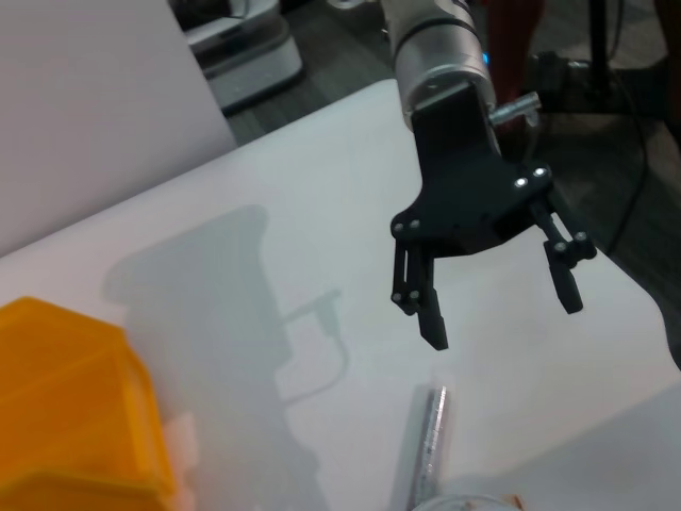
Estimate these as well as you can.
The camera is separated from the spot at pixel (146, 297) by 0.57 metres.
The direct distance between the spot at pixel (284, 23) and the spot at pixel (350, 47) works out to 0.30 metres.
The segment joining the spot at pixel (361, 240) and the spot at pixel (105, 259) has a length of 0.26 metres.
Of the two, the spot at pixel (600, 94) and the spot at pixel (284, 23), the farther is the spot at pixel (284, 23).
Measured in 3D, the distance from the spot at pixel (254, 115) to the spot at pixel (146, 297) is 1.83 metres.
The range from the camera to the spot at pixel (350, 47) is 2.46 metres.
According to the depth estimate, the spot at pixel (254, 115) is 2.32 metres from the camera.
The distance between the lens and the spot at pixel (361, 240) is 0.55 metres.
